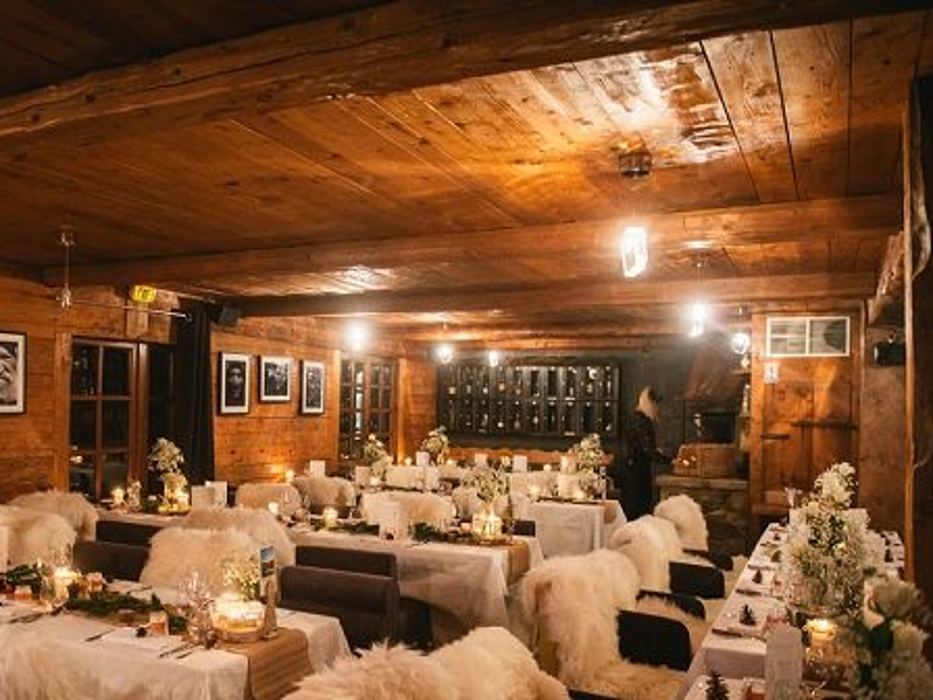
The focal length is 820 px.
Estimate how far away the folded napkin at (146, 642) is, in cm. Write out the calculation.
Edges: (103, 634), (176, 648)
Actual span ≈ 30.8 cm
Span in pixels = √((176 − 103)² + (648 − 634)²) = 74 px
Depth = focal length × actual span / span in pixels = 820 × 30.8 / 74 = 341.3 cm
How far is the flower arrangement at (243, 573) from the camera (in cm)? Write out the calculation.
Edges: (244, 554), (245, 599)
Actual span ≈ 20.2 cm
Span in pixels = √((245 − 244)² + (599 − 554)²) = 45 px
Depth = focal length × actual span / span in pixels = 820 × 20.2 / 45 = 368.1 cm
